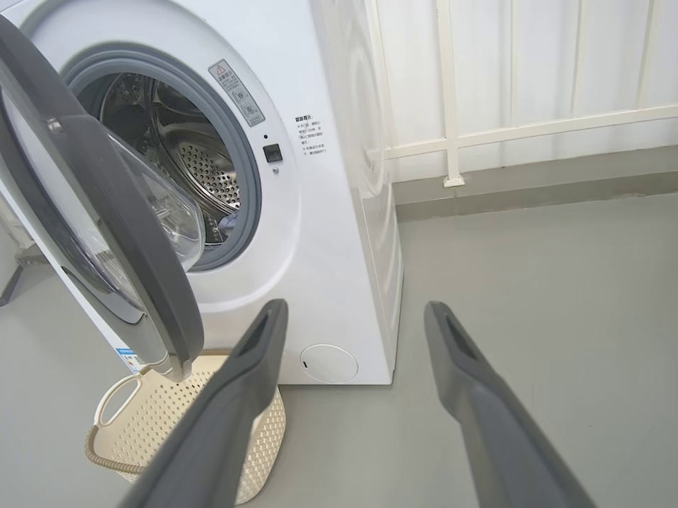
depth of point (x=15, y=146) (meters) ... 0.472
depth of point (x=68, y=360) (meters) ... 0.914
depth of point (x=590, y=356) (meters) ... 0.567
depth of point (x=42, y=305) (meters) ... 1.221
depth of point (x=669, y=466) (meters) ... 0.402
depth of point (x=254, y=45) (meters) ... 0.368
